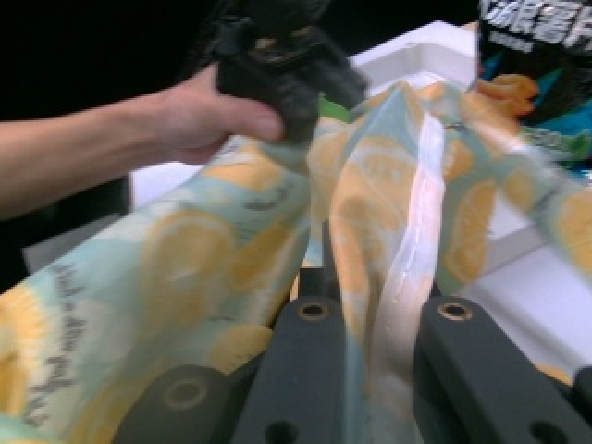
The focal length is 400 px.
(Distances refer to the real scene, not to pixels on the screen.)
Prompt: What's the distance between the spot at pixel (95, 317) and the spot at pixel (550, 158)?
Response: approx. 0.29 m

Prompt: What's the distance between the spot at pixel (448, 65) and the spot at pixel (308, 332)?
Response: approx. 0.48 m

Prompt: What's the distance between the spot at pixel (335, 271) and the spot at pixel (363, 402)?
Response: approx. 0.03 m

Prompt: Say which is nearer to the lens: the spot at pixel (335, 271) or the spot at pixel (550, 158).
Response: the spot at pixel (335, 271)

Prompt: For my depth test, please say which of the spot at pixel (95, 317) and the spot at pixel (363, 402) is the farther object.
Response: the spot at pixel (95, 317)

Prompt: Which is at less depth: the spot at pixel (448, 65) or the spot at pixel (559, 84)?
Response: the spot at pixel (559, 84)

